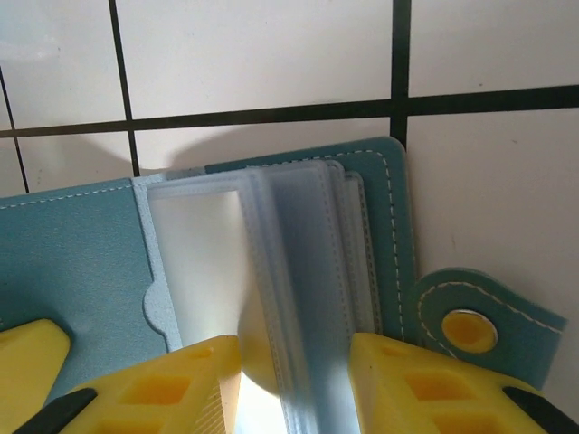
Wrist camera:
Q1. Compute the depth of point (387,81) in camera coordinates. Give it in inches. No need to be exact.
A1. Roughly 3 inches from the viewpoint.

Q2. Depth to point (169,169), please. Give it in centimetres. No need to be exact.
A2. I'd estimate 13 centimetres.

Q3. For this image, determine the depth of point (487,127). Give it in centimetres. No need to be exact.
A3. Estimated at 7 centimetres.

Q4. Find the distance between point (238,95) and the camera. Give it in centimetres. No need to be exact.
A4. About 10 centimetres.

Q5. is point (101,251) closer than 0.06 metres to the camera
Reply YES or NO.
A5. NO

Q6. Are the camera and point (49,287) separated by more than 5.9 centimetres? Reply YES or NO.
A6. YES

